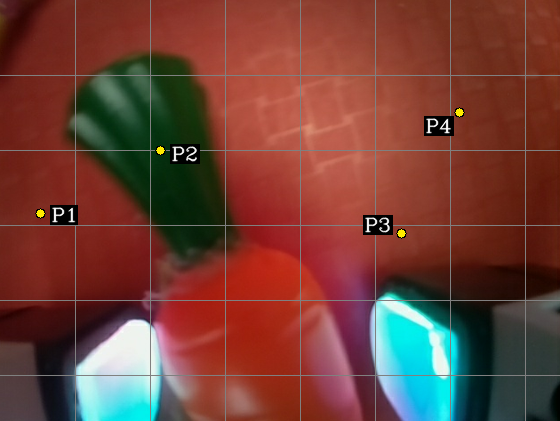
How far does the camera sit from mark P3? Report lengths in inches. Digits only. 2.7
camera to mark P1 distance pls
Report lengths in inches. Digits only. 2.6
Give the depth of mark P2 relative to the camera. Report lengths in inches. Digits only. 2.5
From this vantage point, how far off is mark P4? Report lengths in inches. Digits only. 2.7
